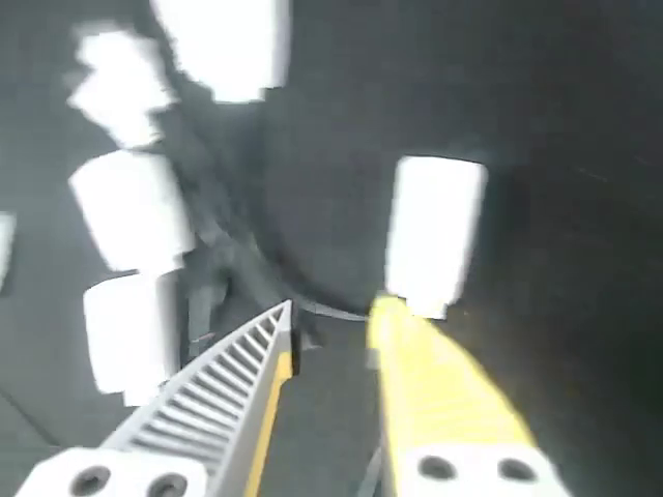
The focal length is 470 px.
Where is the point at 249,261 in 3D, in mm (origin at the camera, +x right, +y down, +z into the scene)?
(-31, 9, 210)

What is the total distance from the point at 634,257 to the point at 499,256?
0.045 metres

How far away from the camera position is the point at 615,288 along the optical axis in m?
0.171

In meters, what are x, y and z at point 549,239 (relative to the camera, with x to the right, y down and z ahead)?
(0.087, 0.000, 0.179)

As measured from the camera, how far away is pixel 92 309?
0.744 ft

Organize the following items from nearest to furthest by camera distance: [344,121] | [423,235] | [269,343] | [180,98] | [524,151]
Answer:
[269,343]
[423,235]
[524,151]
[344,121]
[180,98]

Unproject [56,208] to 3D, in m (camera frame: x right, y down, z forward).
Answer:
(-0.139, -0.017, 0.250)

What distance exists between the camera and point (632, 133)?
0.174 meters

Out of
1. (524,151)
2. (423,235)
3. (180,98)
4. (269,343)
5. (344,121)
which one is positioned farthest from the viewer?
(180,98)

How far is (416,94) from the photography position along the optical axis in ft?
0.652

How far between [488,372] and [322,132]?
12.0cm

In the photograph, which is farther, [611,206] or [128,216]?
[128,216]

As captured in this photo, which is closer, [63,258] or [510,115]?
[510,115]

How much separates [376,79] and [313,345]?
11.7cm

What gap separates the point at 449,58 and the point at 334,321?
0.120 meters

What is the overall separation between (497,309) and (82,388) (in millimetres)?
199

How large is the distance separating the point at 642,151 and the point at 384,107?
0.322 ft

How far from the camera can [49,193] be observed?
0.827 feet

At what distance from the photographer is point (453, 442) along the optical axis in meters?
0.077

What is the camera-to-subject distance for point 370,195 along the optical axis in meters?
0.201

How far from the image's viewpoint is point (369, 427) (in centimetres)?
19.1

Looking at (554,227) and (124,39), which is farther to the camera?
(124,39)

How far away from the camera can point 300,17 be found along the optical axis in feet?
0.708
